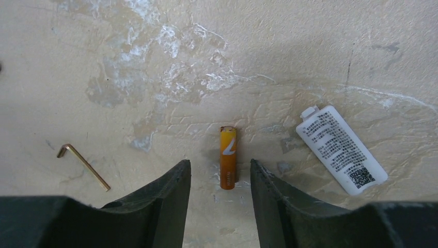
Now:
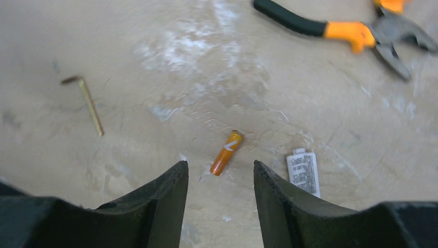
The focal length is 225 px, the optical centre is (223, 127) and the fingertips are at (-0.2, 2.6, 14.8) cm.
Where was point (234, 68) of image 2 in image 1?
[180, 55]
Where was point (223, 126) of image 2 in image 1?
[205, 127]
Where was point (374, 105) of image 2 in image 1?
out of view
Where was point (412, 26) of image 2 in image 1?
out of view
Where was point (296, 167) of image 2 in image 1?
[316, 136]
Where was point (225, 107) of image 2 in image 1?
[195, 104]
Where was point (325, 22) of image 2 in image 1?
out of view
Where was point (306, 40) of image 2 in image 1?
out of view
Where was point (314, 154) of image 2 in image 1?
[333, 107]
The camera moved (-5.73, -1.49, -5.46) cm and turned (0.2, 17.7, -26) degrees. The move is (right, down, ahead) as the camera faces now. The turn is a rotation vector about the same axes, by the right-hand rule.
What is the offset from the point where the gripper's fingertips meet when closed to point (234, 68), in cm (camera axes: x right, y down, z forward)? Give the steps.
In image 1: (180, 55)
Lens distortion: small
Without the rotation = (180, 55) rotated by (-0.2, -17.7, 26) degrees = (145, 21)
Disparity in x = 145 - 234 = -89 px
Pixels from centre = 145 - 223 = -78 px
Depth = (focal length × move right - pixels from centre × move ahead) / disparity = (225 × (-5.73) - (-78) × (-5.46)) / (-89) = (-1289.25 - 425.88) / (-89) = -1715.13 / (-89) = 19.3 cm
Right of the camera = (x - centre x) × depth / focal length = (234 - 223) × 19.3 / 225 = 0.9 cm
Down from the camera = (y - centre y) × depth / focal length = (68 - 127) × 19.3 / 225 = -5.1 cm
From the fingertips = (right, down, depth) - fingertips = (0.9, -5.1, 19.3) - (-0.2, 2.6, 14.8) = (1.1, -7.7, 4.5) cm
Between the fingers? no
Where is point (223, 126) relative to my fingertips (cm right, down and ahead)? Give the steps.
In image 1: (205, 127)
Lens distortion: small
Without the rotation = (205, 127) rotated by (-0.2, -17.7, 26) degrees = (135, 103)
Disparity in x = 135 - 223 = -88 px
Pixels from centre = 135 - 223 = -88 px
Depth = (focal length × move right - pixels from centre × move ahead) / disparity = (225 × (-5.73) - (-88) × (-5.46)) / (-88) = (-1289.25 - 480.48) / (-88) = -1769.73 / (-88) = 20.1 cm
Right of the camera = (x - centre x) × depth / focal length = (223 - 223) × 20.1 / 225 = 0.0 cm
Down from the camera = (y - centre y) × depth / focal length = (126 - 127) × 20.1 / 225 = -0.1 cm
From the fingertips = (right, down, depth) - fingertips = (0.0, -0.1, 20.1) - (-0.2, 2.6, 14.8) = (0.2, -2.7, 5.3) cm
Between the fingers? no
